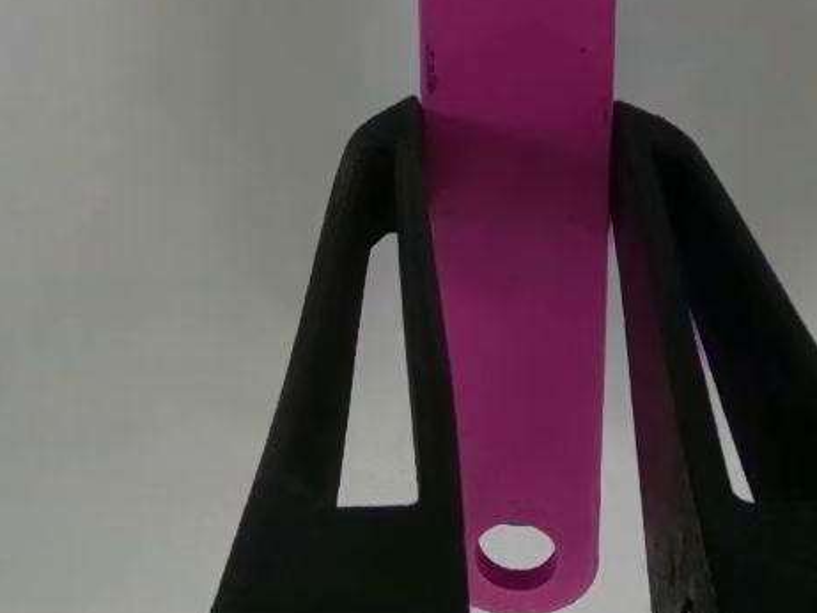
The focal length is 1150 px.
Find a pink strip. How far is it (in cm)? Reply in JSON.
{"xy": [516, 7], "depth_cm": 11.2}
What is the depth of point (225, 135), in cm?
15.8
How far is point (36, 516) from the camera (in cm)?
17.3
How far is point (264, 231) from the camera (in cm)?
16.2
